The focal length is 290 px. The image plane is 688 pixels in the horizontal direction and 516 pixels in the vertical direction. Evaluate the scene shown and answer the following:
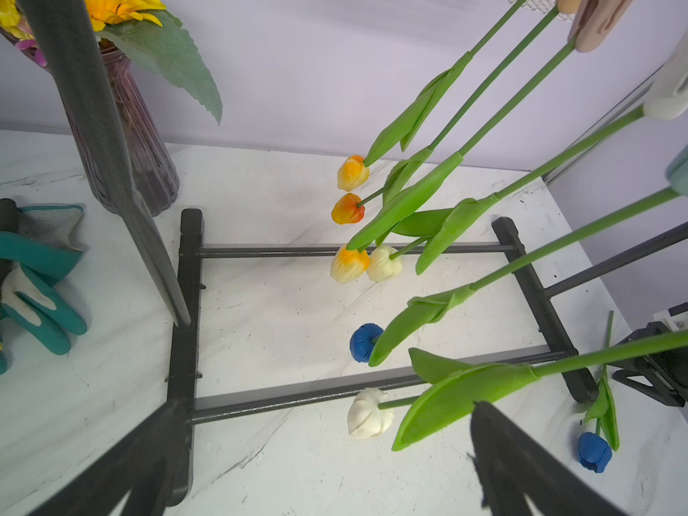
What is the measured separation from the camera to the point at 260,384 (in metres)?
0.346

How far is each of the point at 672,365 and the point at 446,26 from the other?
0.540 meters

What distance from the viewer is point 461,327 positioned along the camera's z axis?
1.549ft

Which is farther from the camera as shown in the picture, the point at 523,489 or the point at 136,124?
the point at 136,124

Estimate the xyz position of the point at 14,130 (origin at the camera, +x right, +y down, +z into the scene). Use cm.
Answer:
(-48.1, -17.5, 39.5)

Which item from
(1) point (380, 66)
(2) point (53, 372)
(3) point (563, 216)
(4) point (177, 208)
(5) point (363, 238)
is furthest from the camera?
(3) point (563, 216)

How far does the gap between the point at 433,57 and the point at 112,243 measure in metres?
0.536

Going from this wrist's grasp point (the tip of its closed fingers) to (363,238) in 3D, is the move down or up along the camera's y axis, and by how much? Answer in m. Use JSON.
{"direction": "up", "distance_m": 0.066}

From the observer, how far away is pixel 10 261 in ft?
0.961

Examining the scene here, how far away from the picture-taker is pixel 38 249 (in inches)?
11.56

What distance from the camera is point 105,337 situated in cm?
31.6

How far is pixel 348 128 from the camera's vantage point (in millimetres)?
544

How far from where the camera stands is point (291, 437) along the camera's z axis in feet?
1.090

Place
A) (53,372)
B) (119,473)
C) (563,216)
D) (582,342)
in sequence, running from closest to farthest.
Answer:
1. (119,473)
2. (53,372)
3. (582,342)
4. (563,216)

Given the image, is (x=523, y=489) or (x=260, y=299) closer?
(x=523, y=489)

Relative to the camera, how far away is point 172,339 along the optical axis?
0.320 metres

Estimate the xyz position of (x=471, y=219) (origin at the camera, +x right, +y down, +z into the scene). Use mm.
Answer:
(96, -27, 225)

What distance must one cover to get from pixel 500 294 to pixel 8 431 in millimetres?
660

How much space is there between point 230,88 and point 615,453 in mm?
777

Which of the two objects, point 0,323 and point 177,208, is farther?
point 177,208

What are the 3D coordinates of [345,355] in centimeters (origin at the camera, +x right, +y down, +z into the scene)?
(0.1, 12.3, 39.4)

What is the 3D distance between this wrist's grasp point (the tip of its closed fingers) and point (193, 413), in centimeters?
27.5

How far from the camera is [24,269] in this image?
0.292 m

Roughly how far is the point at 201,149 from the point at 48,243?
240 millimetres

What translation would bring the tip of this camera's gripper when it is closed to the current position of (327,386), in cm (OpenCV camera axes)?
(-1.8, 10.3, 27.3)

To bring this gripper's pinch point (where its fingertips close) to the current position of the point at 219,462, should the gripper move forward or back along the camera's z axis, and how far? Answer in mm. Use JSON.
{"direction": "forward", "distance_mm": 206}

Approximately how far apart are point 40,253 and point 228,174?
25.2 cm
